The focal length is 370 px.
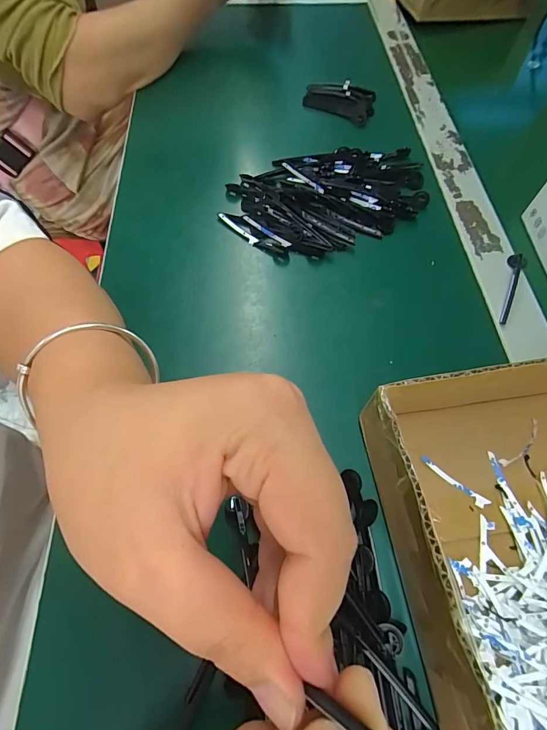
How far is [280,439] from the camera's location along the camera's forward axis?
0.311ft

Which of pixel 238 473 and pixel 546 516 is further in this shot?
pixel 546 516

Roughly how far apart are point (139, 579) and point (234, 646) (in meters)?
0.03

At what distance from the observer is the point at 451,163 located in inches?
14.15

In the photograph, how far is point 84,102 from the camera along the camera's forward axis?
0.40 meters

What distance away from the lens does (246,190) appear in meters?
0.34

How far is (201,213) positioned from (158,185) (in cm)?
6.0

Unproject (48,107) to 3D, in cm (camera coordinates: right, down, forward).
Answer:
(-31.7, -36.2, 52.3)

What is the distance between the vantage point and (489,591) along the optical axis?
7.69 inches

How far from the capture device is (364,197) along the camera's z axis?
1.063ft

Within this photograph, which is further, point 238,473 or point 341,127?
point 341,127

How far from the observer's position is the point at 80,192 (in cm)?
61.3

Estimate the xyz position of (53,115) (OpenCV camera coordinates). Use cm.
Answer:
(-31.6, -35.8, 53.3)

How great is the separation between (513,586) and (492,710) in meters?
0.08

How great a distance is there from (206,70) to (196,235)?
27.2 cm

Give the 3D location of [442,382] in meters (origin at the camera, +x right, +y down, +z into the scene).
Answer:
(0.094, 0.010, 0.207)

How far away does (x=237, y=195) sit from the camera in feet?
1.11

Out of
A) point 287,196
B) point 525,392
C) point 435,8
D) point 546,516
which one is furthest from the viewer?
point 435,8

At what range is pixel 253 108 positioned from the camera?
18.06 inches

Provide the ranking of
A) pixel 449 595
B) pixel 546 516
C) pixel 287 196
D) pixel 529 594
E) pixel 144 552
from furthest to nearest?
pixel 287 196 > pixel 546 516 > pixel 529 594 > pixel 449 595 > pixel 144 552

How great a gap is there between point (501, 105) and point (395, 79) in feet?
1.18

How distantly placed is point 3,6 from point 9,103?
23.4 centimetres

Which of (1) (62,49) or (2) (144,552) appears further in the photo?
(1) (62,49)
